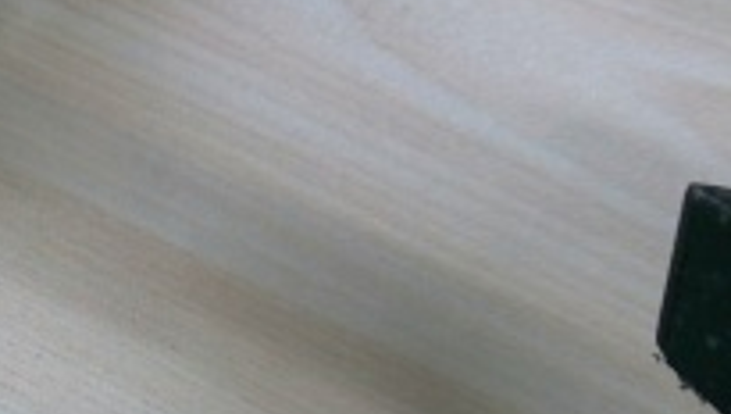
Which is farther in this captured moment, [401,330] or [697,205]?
[401,330]

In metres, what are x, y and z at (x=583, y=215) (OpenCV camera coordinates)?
(0.038, 0.001, 0.149)

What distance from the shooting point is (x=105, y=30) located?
15.2 centimetres

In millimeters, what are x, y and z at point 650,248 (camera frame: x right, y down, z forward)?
(49, 7, 148)

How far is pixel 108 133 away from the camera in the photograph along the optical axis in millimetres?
149

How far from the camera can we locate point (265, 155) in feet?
0.488

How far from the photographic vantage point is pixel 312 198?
0.148m

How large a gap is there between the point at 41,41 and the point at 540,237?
4.15 inches

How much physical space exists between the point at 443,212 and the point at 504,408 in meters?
0.035

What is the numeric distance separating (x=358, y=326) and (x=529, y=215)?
0.037 m

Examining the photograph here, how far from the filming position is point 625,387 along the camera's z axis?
0.145 m

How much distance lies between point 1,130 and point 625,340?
0.124 m

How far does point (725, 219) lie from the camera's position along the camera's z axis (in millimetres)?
89

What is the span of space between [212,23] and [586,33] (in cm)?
7.2

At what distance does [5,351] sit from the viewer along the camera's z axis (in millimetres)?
142

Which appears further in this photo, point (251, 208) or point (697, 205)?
point (251, 208)

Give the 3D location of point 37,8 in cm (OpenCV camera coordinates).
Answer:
(-6.9, -4.2, 15.2)

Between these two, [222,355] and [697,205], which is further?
[222,355]

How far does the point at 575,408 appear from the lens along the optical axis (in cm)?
14.4

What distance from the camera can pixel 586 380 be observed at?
0.145 meters

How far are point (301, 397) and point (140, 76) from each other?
0.228 ft
